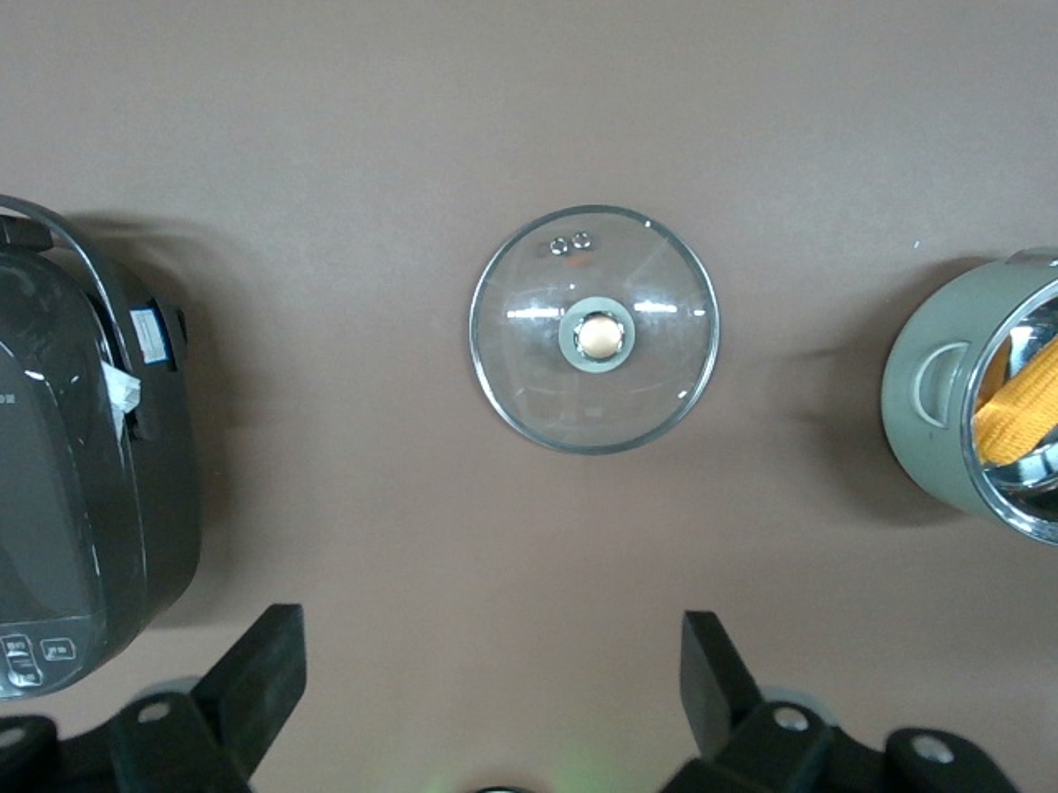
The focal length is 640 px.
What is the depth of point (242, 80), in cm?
57.7
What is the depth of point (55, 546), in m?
0.458
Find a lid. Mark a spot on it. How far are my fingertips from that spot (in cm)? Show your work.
Where the fingertips would meet: pixel (493, 645), depth ≈ 16.4 cm
Lid: pixel (592, 309), depth ≈ 59.0 cm
Ahead = object depth - fingertip depth = 59.0 - 16.4 = 42.6 cm
Right of the fingertips ≈ 6.4 cm
Down from the fingertips ≈ -14.9 cm
Distance = √(ahead² + right² + down²) = √(42.6² + 6.4² + (-14.9)²) = 45.6 cm
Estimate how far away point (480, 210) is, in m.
0.603
